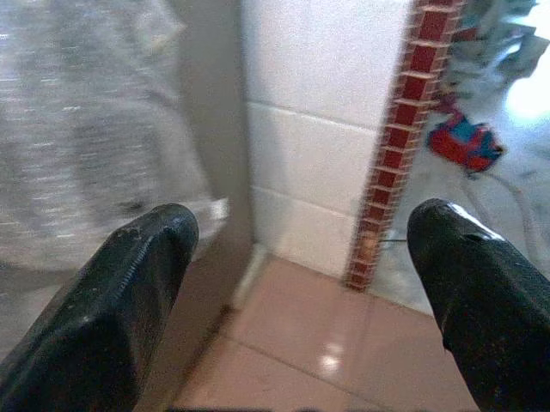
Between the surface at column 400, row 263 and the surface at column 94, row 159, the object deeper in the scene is the surface at column 400, row 263.
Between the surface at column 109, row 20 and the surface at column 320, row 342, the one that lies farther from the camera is the surface at column 320, row 342.
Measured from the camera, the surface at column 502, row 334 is 6.2 centimeters away.
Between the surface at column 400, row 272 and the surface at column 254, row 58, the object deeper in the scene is the surface at column 400, row 272.
